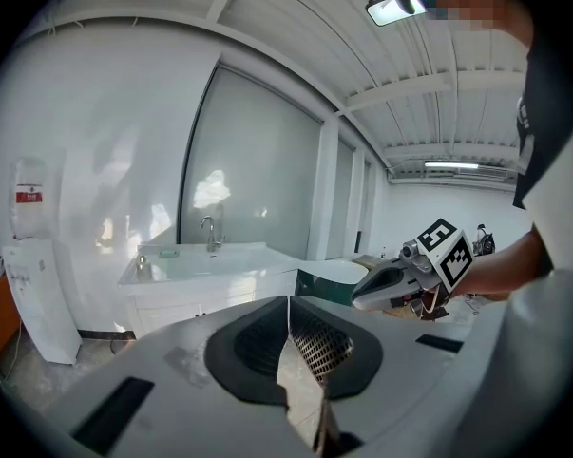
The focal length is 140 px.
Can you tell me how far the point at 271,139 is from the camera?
4.476 feet

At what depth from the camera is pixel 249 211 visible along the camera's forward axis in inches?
52.89

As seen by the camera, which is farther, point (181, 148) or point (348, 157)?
point (348, 157)

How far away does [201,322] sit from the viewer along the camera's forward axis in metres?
0.061

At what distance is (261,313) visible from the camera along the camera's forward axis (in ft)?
0.259

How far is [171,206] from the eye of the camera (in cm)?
81.5

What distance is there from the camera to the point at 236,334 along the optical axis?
5.5 cm

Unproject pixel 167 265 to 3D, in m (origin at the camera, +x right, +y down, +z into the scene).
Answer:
(-0.656, 0.205, 0.647)

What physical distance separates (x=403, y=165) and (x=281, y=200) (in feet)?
11.541

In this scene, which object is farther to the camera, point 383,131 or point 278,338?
point 383,131

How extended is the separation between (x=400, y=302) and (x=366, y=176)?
10.921ft

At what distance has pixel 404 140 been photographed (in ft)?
6.478

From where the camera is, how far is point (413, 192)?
2.953 metres

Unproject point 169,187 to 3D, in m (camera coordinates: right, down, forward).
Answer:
(-0.788, -0.278, 0.788)

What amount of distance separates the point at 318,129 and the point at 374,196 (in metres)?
1.901

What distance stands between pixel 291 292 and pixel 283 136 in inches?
61.80

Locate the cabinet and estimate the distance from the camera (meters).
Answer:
(182, 306), 0.532 meters

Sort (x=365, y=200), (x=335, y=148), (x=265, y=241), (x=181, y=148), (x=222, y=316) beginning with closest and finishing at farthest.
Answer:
(x=222, y=316) → (x=181, y=148) → (x=265, y=241) → (x=335, y=148) → (x=365, y=200)
